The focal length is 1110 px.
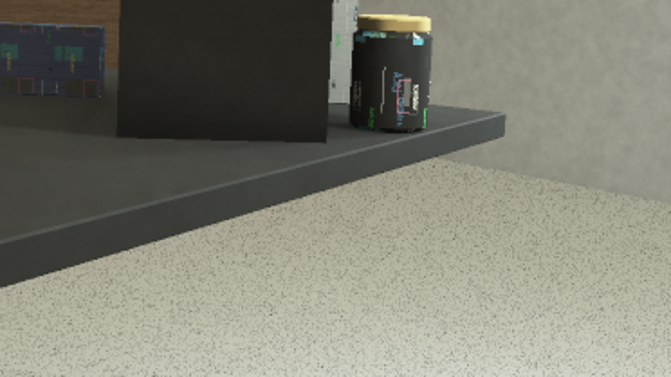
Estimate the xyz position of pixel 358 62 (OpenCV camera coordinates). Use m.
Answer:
(0.023, -0.131, 1.147)

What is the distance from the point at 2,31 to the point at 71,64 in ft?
0.296

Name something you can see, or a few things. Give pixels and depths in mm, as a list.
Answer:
- jar [390,73]: 1129 mm
- box [24,58]: 1299 mm

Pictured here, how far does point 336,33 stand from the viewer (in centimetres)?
135.0

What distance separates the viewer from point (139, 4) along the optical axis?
1.011 m

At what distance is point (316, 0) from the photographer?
1.037 meters

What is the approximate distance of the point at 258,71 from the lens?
41.02 inches

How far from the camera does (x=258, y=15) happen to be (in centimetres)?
103.1

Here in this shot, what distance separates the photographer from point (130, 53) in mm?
1019

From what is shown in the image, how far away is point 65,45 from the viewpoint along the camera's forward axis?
129.8 cm

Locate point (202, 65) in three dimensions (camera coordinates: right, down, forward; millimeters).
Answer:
(-124, -115, 1032)

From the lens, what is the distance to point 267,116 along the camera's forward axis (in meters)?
1.052

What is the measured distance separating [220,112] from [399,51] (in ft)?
0.665
